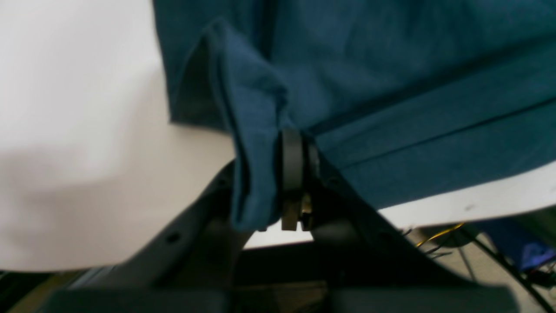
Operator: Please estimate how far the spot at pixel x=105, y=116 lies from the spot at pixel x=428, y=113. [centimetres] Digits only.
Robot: 21.3
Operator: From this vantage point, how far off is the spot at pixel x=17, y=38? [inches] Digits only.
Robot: 6.5
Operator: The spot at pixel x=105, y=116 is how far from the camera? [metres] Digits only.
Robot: 0.168
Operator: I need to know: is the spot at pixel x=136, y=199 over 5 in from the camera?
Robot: Yes
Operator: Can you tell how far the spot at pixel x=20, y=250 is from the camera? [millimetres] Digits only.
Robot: 218
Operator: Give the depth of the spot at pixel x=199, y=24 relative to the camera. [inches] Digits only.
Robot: 5.2
